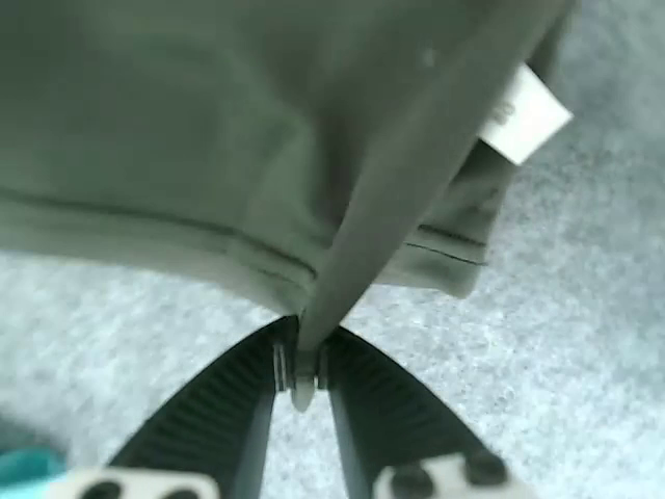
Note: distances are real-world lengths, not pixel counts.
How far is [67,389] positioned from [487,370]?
0.481 feet

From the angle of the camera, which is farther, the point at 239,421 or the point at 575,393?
the point at 575,393

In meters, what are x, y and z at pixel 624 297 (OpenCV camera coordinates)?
(0.110, 0.019, 0.174)

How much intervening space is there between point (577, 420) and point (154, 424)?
0.18 meters

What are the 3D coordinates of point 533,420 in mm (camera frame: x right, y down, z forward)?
(88, 73, 200)

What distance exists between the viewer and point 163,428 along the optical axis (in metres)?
0.09

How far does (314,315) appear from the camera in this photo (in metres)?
0.13

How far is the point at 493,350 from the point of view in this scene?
17.7 centimetres

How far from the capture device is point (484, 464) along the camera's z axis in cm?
7.9

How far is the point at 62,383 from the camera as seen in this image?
0.477 feet

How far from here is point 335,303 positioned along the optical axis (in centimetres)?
13.5

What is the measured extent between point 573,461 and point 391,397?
6.39 inches

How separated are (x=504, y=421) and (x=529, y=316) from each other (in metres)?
0.06

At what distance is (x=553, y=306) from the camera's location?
0.563ft

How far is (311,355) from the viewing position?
0.13 metres

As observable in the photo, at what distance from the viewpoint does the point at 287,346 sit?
123 mm

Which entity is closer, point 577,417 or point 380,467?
point 380,467

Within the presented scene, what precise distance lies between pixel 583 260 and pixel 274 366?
4.49 inches

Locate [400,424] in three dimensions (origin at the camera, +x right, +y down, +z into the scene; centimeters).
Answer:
(1.5, 3.4, 9.2)

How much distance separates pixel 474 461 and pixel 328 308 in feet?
0.20
